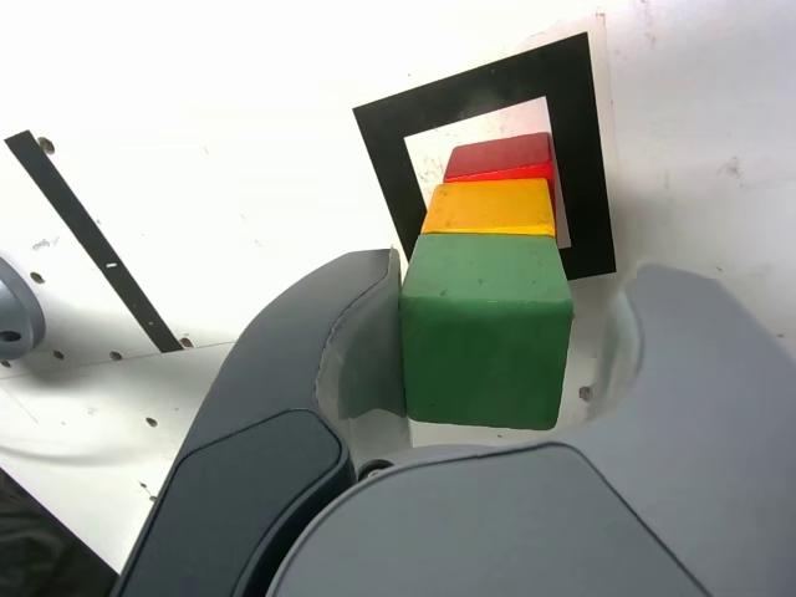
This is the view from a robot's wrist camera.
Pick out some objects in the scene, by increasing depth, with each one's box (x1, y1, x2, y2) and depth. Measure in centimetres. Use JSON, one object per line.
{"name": "yellow block", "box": [422, 179, 556, 238], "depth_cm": 15.3}
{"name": "red block", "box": [444, 132, 556, 214], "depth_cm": 18.1}

